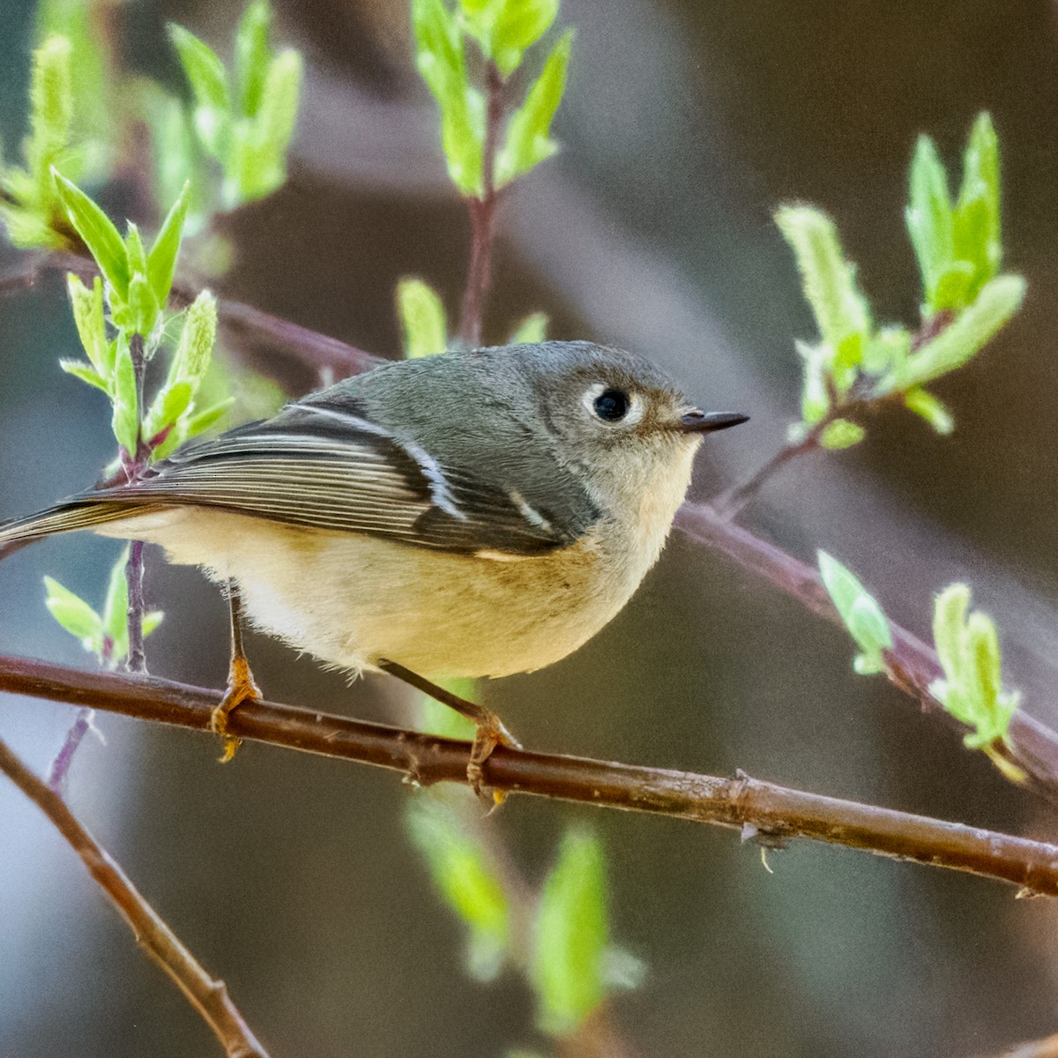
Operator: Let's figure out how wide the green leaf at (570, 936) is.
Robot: I'd put it at 0.9 centimeters.
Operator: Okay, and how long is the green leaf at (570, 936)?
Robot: 2.4 centimeters or so.
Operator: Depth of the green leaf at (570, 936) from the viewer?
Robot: 19.0 centimeters.
